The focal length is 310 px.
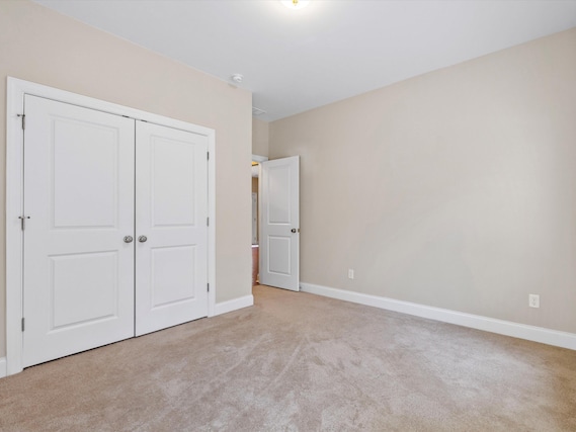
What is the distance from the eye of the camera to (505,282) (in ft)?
9.31

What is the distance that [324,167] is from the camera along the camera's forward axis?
4.43m

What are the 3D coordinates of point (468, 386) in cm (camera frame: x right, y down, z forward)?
(118, 112, 196)

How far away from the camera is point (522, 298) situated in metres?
2.75

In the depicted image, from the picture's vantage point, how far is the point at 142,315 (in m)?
2.99

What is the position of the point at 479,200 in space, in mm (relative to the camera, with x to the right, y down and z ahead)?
(1919, -152, 3001)

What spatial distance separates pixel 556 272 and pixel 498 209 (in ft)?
2.29

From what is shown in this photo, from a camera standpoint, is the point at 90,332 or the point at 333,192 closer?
the point at 90,332

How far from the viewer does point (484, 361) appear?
2305 mm

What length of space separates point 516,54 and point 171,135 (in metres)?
3.43

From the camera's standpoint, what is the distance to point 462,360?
7.65 feet

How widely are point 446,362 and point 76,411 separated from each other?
248 cm

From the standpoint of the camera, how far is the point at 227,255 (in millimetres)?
3708

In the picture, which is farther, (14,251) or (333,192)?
(333,192)

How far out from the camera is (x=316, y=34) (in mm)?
2735

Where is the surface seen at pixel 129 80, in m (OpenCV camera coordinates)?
(-1.48, -1.27, 2.93)

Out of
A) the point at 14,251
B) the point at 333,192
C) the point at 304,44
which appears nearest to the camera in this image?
the point at 14,251

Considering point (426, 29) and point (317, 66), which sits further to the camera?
point (317, 66)

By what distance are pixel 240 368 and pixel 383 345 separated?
1.23m

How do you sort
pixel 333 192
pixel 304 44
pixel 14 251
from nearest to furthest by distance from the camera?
1. pixel 14 251
2. pixel 304 44
3. pixel 333 192

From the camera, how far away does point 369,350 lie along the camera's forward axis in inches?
100

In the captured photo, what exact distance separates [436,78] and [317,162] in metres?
1.85

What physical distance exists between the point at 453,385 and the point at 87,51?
381 cm
